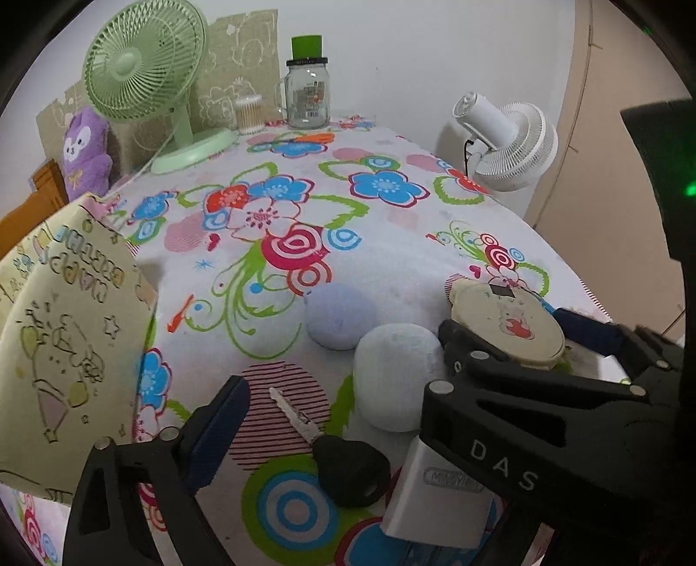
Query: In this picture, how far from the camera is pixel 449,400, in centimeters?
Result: The depth is 6.7 centimeters.
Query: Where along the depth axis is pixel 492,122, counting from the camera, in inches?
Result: Maybe 18.0 inches.
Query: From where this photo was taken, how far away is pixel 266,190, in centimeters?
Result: Depth: 25.0 centimeters.
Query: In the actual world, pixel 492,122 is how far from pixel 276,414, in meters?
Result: 0.698 meters or so.
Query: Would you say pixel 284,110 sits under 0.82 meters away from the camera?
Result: Yes.
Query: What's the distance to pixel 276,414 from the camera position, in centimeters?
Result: Maybe 12.0 centimeters.
